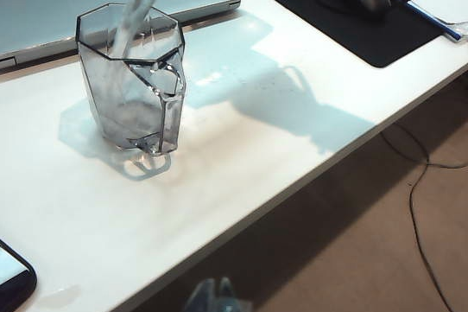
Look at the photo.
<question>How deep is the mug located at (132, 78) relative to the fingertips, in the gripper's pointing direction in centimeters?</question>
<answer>20.2 cm</answer>
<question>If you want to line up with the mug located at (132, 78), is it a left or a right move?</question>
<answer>Left</answer>
